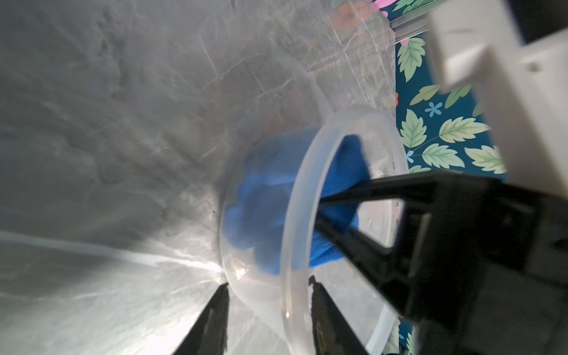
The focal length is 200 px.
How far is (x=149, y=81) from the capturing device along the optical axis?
0.10 m

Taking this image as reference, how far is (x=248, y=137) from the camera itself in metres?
0.15

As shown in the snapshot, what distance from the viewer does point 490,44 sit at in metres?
0.08

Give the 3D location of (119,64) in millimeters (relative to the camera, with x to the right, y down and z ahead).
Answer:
(-81, -52, 95)

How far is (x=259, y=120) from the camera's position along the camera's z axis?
15.8 centimetres

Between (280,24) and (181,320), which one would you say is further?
(280,24)

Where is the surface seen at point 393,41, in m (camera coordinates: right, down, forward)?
(0.201, -0.234, 0.383)

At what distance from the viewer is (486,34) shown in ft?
0.27

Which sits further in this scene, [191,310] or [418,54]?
[418,54]

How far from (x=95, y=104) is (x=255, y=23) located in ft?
0.40

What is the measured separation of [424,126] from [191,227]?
0.51m

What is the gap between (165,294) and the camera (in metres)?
0.11

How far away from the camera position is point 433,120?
439 mm

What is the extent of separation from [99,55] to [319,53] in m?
0.19

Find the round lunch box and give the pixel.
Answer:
(294, 222)

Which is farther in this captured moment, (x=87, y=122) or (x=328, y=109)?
(x=328, y=109)

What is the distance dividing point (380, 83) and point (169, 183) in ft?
1.16

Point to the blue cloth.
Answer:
(266, 197)

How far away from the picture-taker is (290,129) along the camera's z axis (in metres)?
0.18
